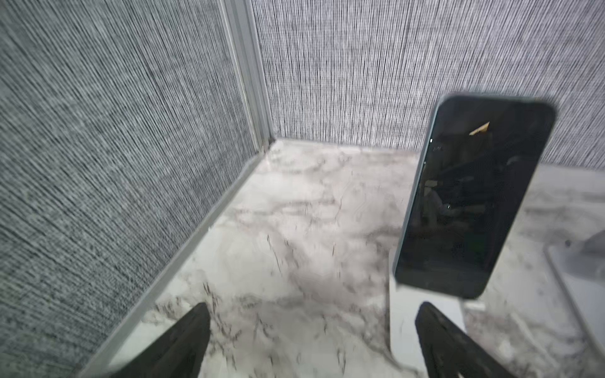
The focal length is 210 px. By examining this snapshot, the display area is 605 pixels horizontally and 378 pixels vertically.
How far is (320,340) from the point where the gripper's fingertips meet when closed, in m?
0.124

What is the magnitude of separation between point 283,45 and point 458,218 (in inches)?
16.12

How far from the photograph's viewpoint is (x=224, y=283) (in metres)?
0.237

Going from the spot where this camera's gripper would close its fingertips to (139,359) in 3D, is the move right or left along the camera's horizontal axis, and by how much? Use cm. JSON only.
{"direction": "left", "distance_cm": 5.1}

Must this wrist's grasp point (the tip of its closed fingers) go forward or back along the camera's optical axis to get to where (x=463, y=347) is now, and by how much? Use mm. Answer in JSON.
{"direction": "back", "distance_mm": 34}

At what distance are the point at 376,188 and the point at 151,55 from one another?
0.358 metres

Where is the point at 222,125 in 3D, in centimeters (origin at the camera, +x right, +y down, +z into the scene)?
(-16.8, -12.1, 40.8)

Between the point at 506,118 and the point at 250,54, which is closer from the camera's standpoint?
the point at 506,118

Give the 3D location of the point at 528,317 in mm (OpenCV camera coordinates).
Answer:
(205, 109, 197)

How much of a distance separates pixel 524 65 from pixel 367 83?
0.236m

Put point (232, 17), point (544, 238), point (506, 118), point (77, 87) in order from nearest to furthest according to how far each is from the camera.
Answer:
point (506, 118) → point (77, 87) → point (544, 238) → point (232, 17)

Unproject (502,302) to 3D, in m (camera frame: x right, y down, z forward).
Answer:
(0.189, 0.101, 0.207)

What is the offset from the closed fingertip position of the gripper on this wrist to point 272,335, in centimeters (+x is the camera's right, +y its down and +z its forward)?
(-3.5, 7.5, 10.2)

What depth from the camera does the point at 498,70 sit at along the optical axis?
341 mm

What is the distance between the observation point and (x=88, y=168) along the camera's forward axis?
230 mm

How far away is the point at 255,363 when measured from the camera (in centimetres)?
18.4

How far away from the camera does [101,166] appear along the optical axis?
241mm

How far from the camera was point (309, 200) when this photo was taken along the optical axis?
1.058ft

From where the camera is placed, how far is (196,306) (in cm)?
8.8

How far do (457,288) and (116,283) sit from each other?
373mm

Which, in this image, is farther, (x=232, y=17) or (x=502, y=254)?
(x=232, y=17)

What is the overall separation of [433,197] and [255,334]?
7.62 inches

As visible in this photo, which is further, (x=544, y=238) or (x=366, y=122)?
(x=366, y=122)

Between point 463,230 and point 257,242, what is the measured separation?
0.715 ft

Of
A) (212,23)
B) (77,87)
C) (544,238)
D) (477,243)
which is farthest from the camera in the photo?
(212,23)

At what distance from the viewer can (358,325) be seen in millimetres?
199

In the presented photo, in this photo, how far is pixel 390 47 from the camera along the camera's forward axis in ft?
1.197
